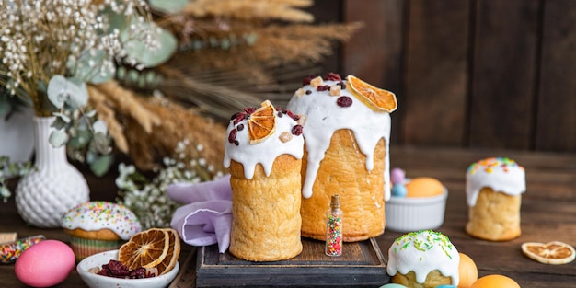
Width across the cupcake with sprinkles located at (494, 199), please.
Approx. 2.3in.
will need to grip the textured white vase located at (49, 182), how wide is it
Approx. 3.0in.
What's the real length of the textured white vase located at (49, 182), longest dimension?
Approx. 4.8in.
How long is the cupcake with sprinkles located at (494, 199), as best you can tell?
Approx. 3.6in.
